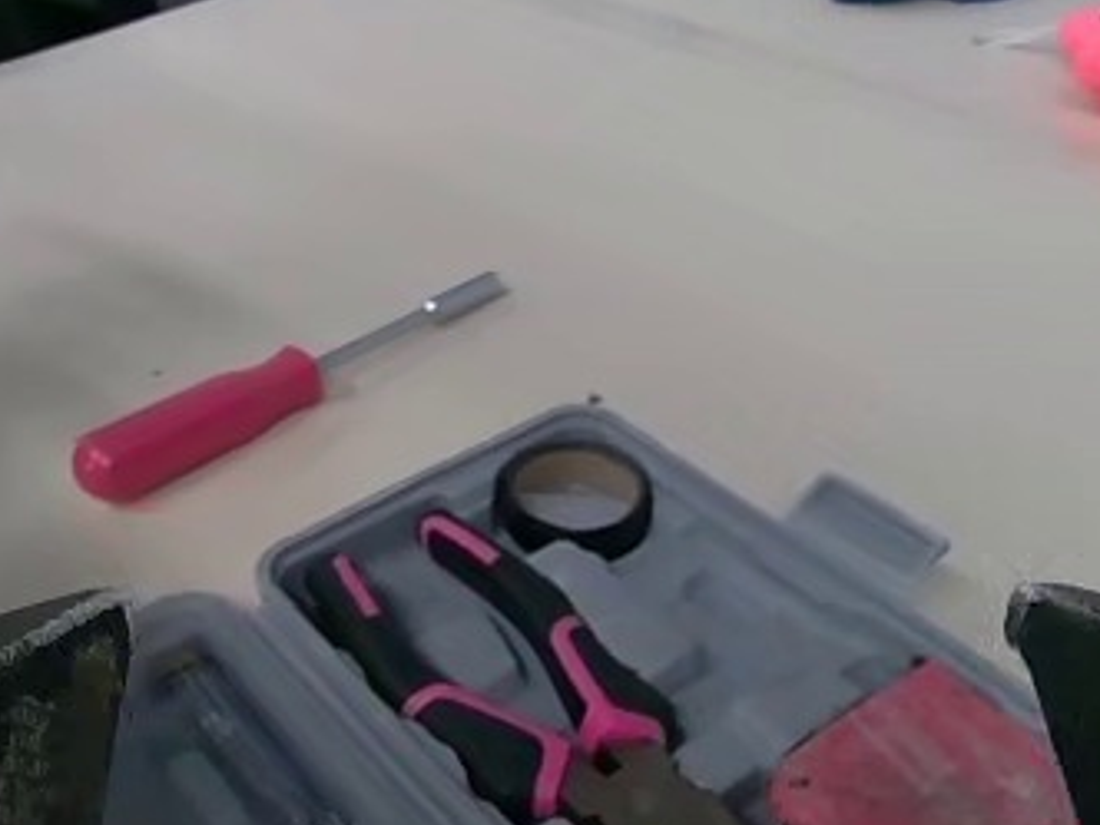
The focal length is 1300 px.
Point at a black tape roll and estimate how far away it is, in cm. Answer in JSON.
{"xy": [554, 468], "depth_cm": 36.7}
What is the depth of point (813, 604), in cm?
32.8
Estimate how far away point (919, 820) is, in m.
0.27
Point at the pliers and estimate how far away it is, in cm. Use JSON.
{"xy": [604, 776], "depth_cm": 27.9}
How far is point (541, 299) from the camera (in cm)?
47.9
